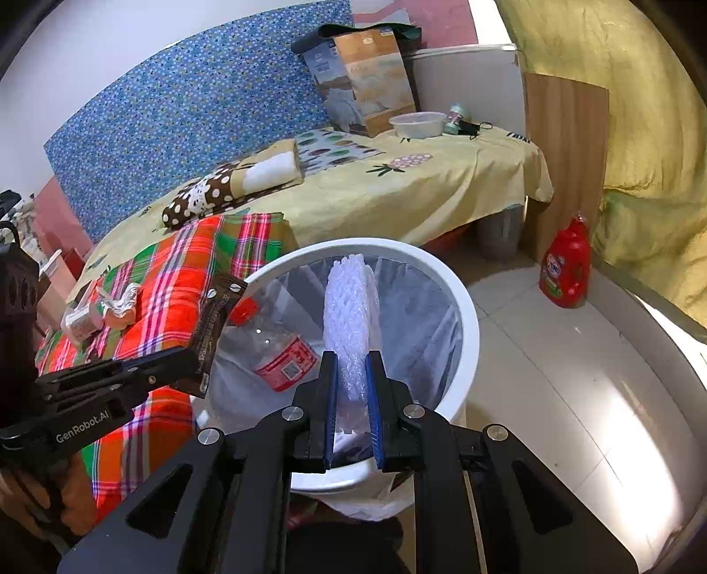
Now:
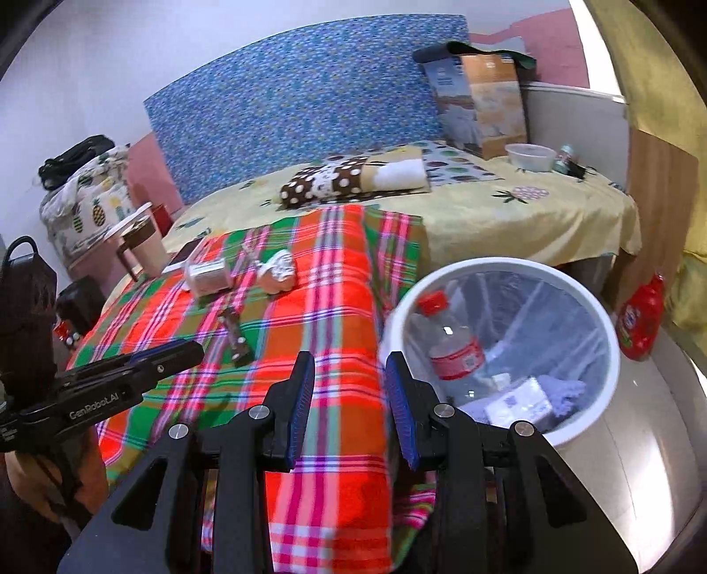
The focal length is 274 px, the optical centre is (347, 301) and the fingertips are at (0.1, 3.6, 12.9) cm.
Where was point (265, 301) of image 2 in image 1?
[118, 337]
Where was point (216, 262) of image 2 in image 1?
[83, 308]
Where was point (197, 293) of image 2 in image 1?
[76, 340]
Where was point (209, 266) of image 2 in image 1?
[79, 313]
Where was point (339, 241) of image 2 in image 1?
[180, 262]
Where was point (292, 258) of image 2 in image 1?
[137, 289]
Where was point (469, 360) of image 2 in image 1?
[289, 369]
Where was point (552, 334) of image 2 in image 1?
[411, 317]
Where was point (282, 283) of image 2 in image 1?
[124, 318]
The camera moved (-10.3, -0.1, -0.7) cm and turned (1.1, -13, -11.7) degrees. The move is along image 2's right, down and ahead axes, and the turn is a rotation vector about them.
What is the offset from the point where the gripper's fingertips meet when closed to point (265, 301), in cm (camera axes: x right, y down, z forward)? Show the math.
Match in image 1: (118, 337)
Lens distortion: too large to triangulate
Depth ≈ 25.1 cm
Right of the camera ≈ -7.8 cm
Down from the camera ≈ 0.0 cm
From the fingertips = (right, down, depth) − fingertips = (-7.8, 0.0, 25.1) − (0.1, 3.6, 12.9) = (-7.9, -3.6, 12.2) cm
Between the fingers? no
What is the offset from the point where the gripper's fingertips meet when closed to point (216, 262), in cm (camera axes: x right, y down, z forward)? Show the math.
Match in image 1: (83, 308)
Lens distortion: too large to triangulate
Depth ≈ 27.1 cm
Right of the camera ≈ -14.3 cm
Down from the camera ≈ -4.3 cm
From the fingertips = (right, down, depth) − fingertips = (-14.3, -4.3, 27.1) − (0.1, 3.6, 12.9) = (-14.4, -7.9, 14.2) cm
Between the fingers? no
